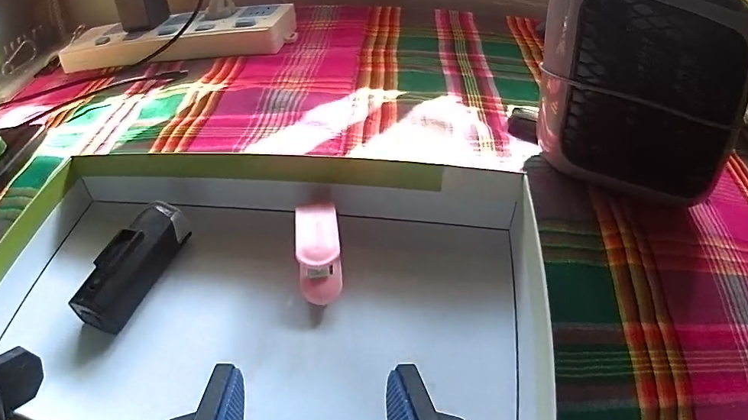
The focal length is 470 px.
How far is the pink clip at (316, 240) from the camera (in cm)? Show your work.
Real size ≈ 4.4 cm
Edges: (314, 203), (321, 304)
Size in pixels = sqrt((321 - 314)^2 + (304 - 203)^2) = 101 px
Depth = focal length * real size / size in pixels = 470 * 4.4 / 101 = 20.5 cm
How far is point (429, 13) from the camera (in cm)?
43.4
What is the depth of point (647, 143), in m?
0.188
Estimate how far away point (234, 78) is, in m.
0.358
